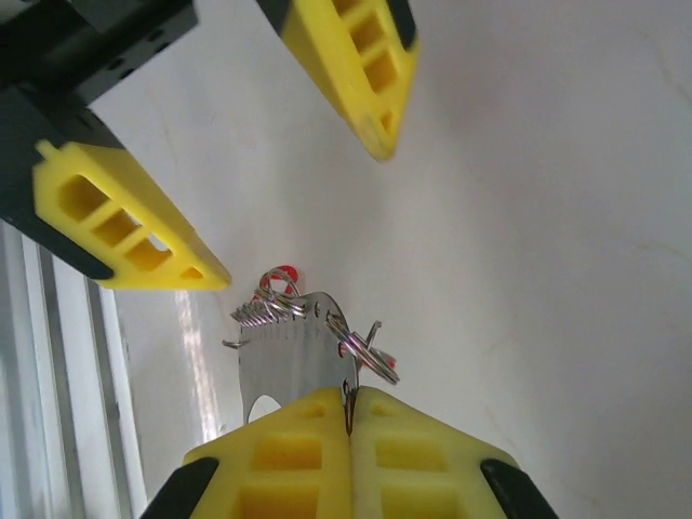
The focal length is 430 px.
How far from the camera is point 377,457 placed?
6.8cm

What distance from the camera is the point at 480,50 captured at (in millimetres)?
308

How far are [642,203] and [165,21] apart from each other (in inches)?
11.86

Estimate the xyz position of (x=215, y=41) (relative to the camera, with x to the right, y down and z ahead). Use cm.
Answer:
(-9.6, -16.2, 31.4)

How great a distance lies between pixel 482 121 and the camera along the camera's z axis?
297 mm

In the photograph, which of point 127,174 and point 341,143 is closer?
point 127,174

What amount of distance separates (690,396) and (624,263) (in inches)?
3.52

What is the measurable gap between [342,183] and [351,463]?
24.4cm

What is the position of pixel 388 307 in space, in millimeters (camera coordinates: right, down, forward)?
(29, 31, 276)

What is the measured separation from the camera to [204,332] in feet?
0.906

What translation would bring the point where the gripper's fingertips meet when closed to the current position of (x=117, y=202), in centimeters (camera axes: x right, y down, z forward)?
(-6.2, -4.9, 2.0)

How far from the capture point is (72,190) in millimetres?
111

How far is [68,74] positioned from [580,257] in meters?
0.288

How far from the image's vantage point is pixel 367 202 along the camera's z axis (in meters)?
0.289

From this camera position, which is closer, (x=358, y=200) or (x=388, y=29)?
(x=388, y=29)

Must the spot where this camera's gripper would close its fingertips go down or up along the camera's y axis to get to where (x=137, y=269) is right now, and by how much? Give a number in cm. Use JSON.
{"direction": "up", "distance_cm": 3.1}

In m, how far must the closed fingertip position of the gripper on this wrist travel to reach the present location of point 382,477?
0.035

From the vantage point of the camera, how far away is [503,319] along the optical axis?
0.895 feet

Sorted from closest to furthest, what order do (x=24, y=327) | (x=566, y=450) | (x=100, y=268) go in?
(x=100, y=268) < (x=566, y=450) < (x=24, y=327)

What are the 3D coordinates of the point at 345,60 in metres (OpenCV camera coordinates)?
(0.000, -0.058, 0.123)

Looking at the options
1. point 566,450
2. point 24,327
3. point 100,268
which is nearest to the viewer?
point 100,268

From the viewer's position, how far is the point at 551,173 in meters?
0.289

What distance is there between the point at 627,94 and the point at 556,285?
150mm

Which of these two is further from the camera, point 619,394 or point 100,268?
point 619,394

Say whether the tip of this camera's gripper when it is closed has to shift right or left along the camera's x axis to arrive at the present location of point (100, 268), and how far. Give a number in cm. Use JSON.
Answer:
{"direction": "left", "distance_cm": 7.1}

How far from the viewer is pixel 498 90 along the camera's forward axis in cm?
30.1

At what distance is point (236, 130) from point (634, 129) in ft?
0.916
